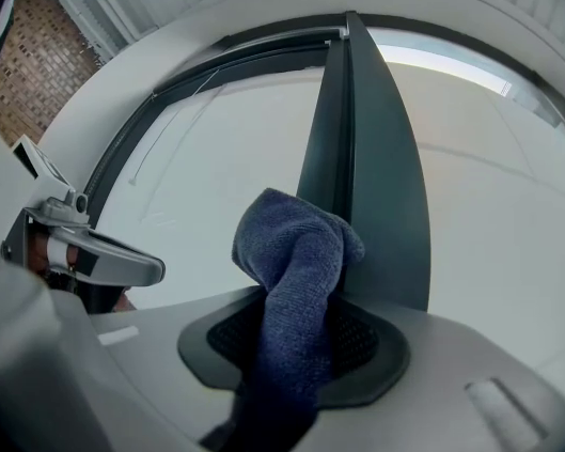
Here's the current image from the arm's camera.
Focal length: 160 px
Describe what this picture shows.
A wide-angle view from a gripper shows a piece of fabric held in front of a large pale pane with a dark frame and a dark upright strip, with a grey handle-like part on the left.
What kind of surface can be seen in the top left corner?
Brown brick or small tiles
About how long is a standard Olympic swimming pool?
50 metres
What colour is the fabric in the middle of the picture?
Dark blue
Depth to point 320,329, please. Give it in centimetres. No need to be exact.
~8 centimetres
